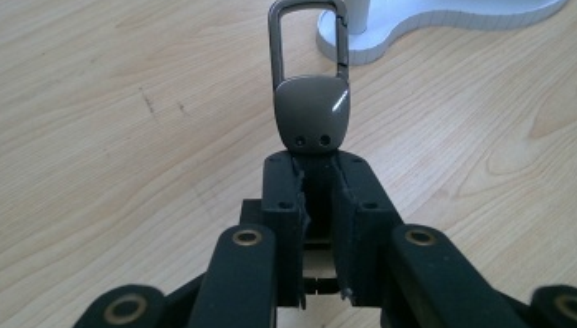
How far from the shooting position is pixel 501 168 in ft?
0.78

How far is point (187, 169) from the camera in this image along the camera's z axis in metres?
0.25

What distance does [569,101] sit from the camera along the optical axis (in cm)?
26.0

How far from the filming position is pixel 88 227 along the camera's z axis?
0.23 meters

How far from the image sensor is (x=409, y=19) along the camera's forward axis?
288 millimetres

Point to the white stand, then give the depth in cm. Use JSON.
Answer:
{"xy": [455, 7], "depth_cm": 28.9}

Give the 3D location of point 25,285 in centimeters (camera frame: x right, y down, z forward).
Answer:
(-16.4, 7.6, 21.7)

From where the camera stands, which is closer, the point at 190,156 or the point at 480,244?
the point at 480,244

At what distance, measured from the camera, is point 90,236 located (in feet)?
0.75

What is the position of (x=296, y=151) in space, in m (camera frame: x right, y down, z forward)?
(0.003, -0.004, 0.118)

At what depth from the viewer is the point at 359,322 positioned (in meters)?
0.20

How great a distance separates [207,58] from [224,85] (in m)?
0.03

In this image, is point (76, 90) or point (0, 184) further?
point (76, 90)

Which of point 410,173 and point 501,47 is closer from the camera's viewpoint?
point 410,173

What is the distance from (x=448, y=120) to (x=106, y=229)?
245mm

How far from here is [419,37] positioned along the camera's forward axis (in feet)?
0.97

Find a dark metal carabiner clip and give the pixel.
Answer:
[309, 86]

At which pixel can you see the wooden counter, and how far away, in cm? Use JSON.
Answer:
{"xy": [91, 128], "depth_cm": 26.8}

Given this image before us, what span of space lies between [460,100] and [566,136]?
0.07 m
